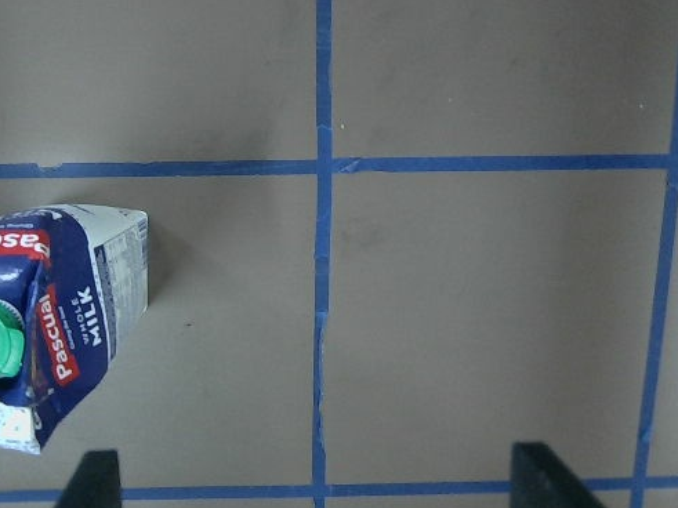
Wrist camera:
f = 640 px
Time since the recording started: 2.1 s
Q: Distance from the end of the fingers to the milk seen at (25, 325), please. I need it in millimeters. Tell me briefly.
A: Measured from the fingertips, the milk seen at (25, 325) is 145 millimeters away.
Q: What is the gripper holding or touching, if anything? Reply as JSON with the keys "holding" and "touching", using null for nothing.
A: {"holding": null, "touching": null}
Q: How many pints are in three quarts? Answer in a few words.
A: Six pints
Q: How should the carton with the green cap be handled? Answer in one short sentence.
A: Grip it gently by its sides and keep it upright so it doesn't get crushed or leak.
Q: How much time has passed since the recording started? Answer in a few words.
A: 2.1 seconds
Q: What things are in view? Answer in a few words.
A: Milk carton, blue tape lines, gripper fingertips
